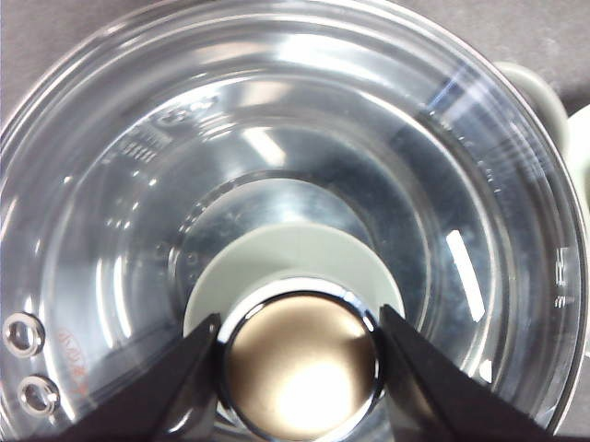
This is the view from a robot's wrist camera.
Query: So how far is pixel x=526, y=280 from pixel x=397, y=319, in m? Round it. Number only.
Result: 0.11
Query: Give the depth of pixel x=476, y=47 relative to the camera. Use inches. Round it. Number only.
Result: 12
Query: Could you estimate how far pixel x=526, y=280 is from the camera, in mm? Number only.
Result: 194
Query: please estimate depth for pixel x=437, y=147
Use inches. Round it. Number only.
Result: 8
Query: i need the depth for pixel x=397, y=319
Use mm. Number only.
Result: 116
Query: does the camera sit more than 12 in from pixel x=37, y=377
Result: No
